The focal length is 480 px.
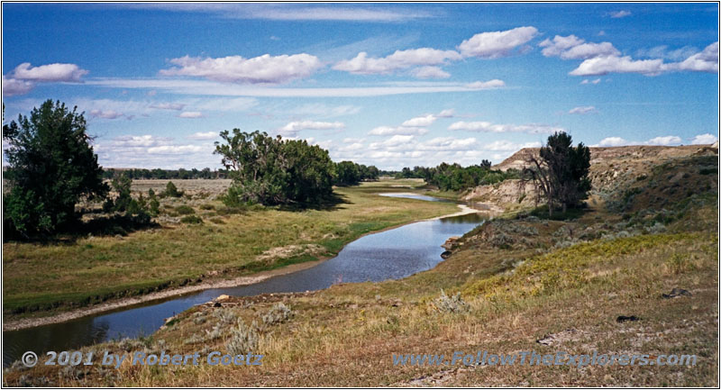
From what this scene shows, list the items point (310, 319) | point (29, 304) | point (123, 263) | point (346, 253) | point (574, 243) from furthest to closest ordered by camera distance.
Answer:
point (346, 253)
point (123, 263)
point (574, 243)
point (29, 304)
point (310, 319)

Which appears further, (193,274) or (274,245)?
(274,245)

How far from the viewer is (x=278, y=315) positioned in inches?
785

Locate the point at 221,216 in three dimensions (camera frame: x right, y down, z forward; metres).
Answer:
(-17.83, 2.77, 60.91)

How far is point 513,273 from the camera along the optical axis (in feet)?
76.7

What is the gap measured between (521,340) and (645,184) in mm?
61948

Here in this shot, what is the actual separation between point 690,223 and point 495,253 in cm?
1243

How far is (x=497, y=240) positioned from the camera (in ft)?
131

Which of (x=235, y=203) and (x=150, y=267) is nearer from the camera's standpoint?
(x=150, y=267)

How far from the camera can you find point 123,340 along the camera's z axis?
18.3m

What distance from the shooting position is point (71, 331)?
23.6 m

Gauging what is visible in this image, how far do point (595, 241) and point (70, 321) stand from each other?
30.3m

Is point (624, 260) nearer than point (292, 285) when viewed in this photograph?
Yes

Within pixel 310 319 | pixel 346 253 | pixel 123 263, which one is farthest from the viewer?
pixel 346 253

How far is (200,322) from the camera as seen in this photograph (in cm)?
2122

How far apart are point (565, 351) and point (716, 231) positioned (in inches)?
847

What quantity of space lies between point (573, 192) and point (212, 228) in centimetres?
4278

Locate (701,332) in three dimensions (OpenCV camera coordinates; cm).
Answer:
(689, 278, 960)

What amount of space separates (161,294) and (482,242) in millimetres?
26832

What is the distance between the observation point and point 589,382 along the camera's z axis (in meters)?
8.12

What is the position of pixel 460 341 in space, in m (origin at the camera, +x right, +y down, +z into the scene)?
(2.37, 3.50, 11.32)

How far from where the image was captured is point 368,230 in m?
64.2

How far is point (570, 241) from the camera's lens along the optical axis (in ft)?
111
